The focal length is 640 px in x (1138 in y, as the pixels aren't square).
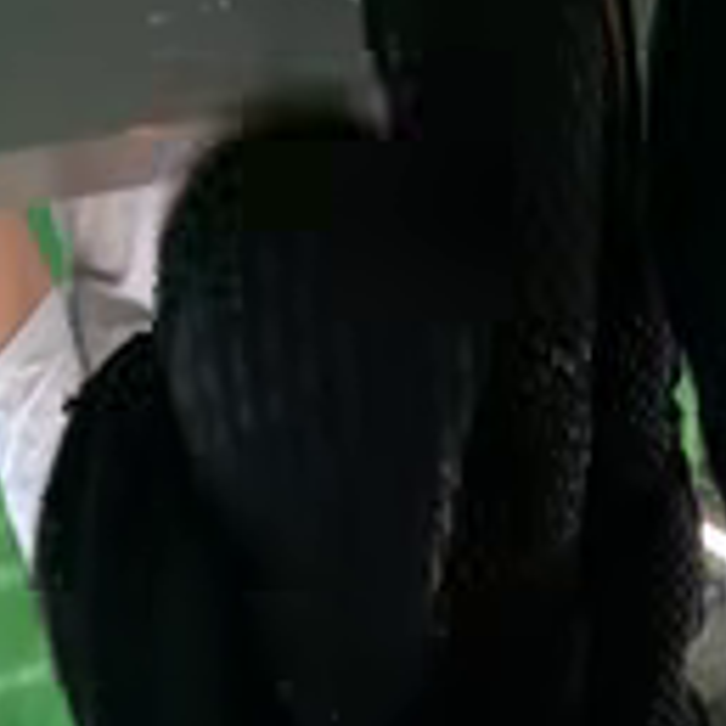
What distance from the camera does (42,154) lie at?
1.014 ft

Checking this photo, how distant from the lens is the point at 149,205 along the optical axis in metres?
0.725

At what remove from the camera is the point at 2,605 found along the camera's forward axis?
1294mm

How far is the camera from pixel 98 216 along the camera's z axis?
72.7 centimetres

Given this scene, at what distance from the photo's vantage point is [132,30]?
0.692ft

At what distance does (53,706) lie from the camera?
133.7 cm

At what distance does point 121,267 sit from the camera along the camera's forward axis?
0.732m

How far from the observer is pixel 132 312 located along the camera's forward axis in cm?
73.6

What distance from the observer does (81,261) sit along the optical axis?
73.3cm
